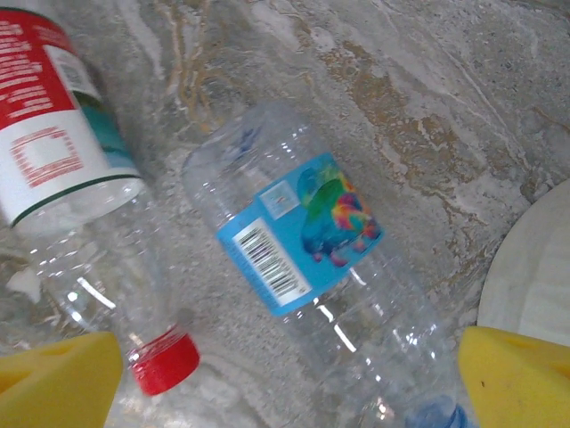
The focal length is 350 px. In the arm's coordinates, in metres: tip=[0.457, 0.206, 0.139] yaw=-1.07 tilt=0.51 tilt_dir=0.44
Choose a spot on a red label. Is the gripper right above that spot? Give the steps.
Red label: at (32, 89)
Spot straight below the gripper: (285, 306)
Error right in the image: about -0.110 m
Error up in the image: about 0.097 m
Image right, in the arm's axes = (cos(yaw), sin(yaw)) = (cos(-1.07), sin(-1.07)) = (0.480, -0.877)
Image up, in the arm's axes = (-sin(yaw), cos(yaw)) = (0.877, 0.480)
Move = error right * image right + error up * image up = -0.110 * (0.480, -0.877) + 0.097 * (0.877, 0.480) = (0.032, 0.143) m
Goal = tip + move = (0.457, 0.206) + (0.032, 0.143) = (0.489, 0.349) m
Length of the move = sqrt(0.032^2 + 0.143^2) = 0.147 m
Lined up (within 0.02 m)? 0.147 >= 0.02, so no
